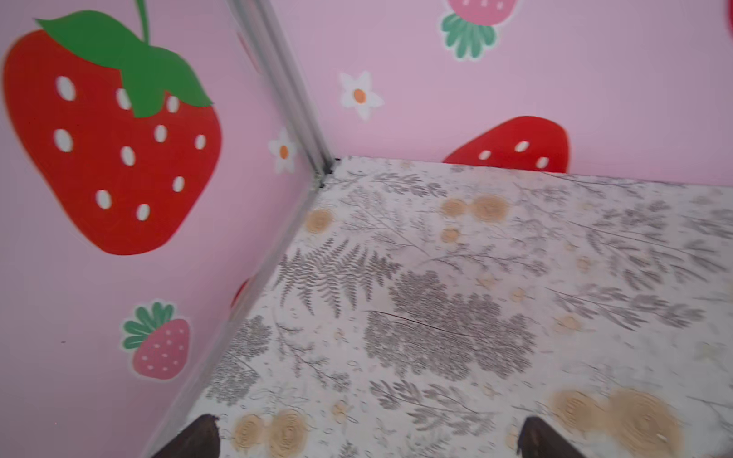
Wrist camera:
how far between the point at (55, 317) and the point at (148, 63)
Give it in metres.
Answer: approximately 0.231 m
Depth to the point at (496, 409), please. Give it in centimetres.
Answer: approximately 23.1 cm
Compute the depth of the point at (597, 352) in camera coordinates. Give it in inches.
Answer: approximately 9.3 in
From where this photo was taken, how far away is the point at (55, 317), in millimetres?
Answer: approximately 262 mm
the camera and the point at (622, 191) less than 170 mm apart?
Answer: no
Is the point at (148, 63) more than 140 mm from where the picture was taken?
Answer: yes
